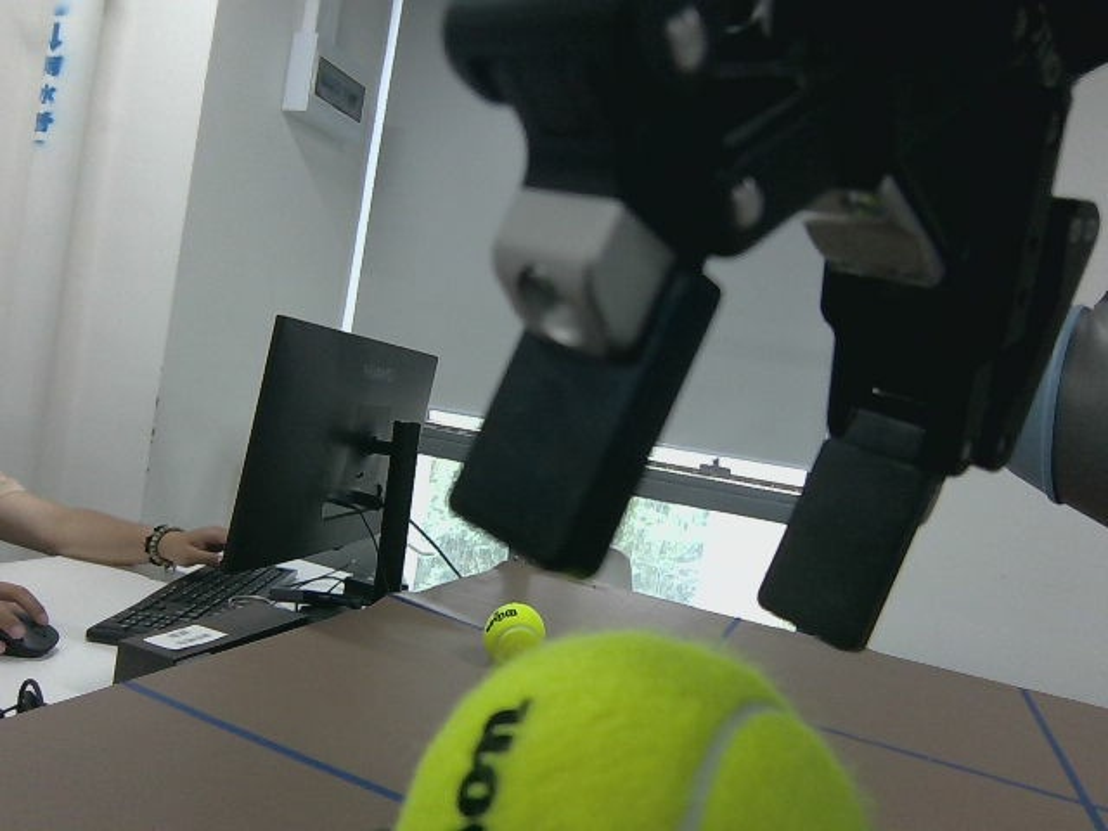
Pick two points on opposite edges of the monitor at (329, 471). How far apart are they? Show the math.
True size ≈ 31.7 cm
Edge pixels: (314, 557), (354, 334)
Apparent size = √((354 − 314)² + (557 − 334)²) = 227 px
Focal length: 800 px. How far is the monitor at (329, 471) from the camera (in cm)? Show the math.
Distance from the camera = focal length × true size ÷ apparent size = 800 × 31.7 ÷ 227 = 111.7 cm
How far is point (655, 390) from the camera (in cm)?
8.7
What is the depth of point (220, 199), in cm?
215.7
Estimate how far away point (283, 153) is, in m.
2.369
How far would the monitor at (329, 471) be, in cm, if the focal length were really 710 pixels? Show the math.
Distance from the camera = focal length × true size ÷ apparent size = 710 × 31.7 ÷ 227 = 99.1 cm
